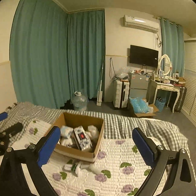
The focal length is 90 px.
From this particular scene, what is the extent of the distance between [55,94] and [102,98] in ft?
3.569

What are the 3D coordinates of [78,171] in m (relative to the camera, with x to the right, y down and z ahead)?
(-0.072, 0.271, 0.259)

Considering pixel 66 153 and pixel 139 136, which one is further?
pixel 66 153

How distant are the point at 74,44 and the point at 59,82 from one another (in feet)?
3.134

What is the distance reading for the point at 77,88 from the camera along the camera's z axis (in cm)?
219.3

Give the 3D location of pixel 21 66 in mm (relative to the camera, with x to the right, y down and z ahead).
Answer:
(-876, -374, 753)

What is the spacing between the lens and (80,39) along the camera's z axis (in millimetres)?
1776

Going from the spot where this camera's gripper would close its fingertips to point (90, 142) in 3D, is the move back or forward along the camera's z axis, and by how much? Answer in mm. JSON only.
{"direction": "forward", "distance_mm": 179}

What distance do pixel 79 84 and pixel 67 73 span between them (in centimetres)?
40.9

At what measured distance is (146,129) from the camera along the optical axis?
0.443 meters

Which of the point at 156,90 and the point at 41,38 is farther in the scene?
the point at 156,90

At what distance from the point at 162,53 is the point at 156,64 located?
1.093 feet

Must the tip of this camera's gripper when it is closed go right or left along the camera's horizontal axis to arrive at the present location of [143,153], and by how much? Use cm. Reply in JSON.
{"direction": "right", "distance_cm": 4.9}

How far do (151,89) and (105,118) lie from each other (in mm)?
1694

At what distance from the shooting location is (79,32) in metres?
1.707

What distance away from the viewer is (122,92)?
1703 mm

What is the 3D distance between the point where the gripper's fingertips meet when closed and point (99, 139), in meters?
0.215

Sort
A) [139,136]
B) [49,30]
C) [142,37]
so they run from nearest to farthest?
[139,136] → [49,30] → [142,37]

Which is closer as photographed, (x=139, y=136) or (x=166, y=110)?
(x=139, y=136)

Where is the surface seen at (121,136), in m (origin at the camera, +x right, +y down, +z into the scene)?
(0.118, 0.190, 0.424)

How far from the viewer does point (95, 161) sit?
1.034 ft

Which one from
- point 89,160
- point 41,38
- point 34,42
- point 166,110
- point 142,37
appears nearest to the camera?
point 89,160

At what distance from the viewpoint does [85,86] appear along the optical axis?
2171 mm

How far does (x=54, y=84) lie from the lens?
59.56 inches

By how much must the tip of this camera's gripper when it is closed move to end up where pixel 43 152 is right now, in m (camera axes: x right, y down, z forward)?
(-0.050, 0.010, -0.064)

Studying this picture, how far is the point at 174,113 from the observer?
1622 mm

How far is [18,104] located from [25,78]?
34.9 centimetres
